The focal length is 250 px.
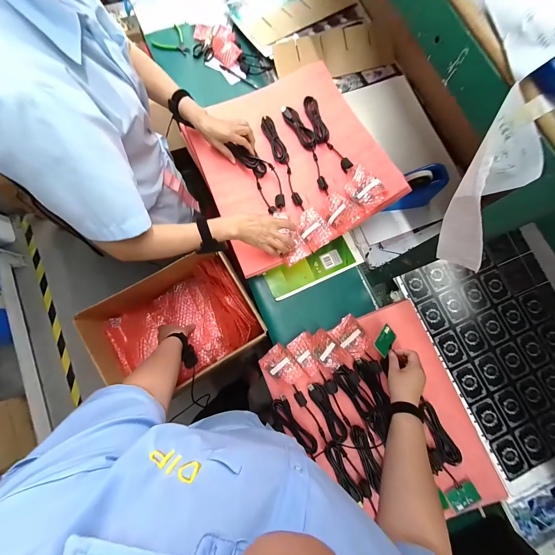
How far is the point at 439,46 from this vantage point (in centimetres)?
33.0

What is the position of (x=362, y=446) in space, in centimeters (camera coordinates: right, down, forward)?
(20.7, 41.3, 60.3)

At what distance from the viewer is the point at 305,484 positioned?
270mm

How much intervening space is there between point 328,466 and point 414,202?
72.9cm

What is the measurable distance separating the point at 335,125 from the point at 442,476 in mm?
924

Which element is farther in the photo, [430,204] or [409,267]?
[430,204]

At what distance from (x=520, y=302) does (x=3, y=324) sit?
2.206 meters

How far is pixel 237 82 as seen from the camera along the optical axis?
2.668 feet

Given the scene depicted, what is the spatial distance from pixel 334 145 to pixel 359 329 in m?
0.489

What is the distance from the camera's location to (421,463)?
420 mm

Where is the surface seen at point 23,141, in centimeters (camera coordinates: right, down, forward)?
(-30.3, -16.2, 29.4)

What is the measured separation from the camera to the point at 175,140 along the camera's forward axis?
90.8 centimetres

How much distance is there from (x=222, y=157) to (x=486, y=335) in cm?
86.9

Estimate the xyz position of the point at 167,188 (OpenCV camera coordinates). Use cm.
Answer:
(-28.0, -22.6, 62.7)

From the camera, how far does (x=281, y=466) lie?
281 mm

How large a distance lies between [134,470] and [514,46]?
55.1 cm

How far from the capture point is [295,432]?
0.604 m

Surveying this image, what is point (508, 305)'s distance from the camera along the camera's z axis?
2.254 feet

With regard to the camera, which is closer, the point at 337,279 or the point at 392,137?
the point at 337,279

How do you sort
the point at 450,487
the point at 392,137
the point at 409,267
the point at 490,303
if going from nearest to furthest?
the point at 409,267 < the point at 450,487 < the point at 490,303 < the point at 392,137

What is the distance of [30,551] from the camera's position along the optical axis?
0.140 meters

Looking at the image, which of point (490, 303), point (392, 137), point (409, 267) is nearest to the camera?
point (409, 267)
